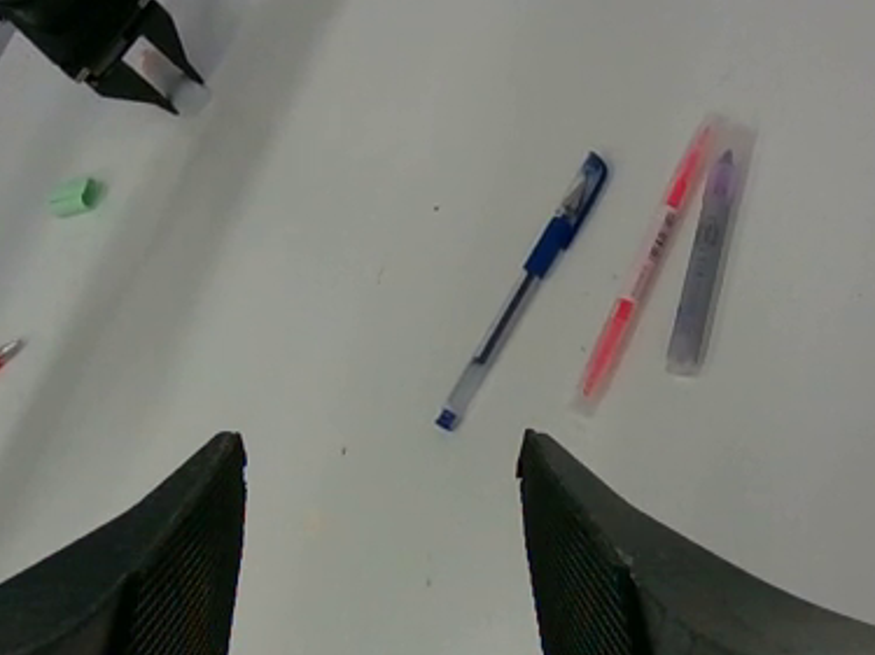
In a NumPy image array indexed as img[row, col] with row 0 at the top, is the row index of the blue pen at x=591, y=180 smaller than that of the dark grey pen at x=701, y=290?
yes
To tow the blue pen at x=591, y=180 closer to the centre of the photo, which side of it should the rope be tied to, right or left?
left
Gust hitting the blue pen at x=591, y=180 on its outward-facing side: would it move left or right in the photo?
left
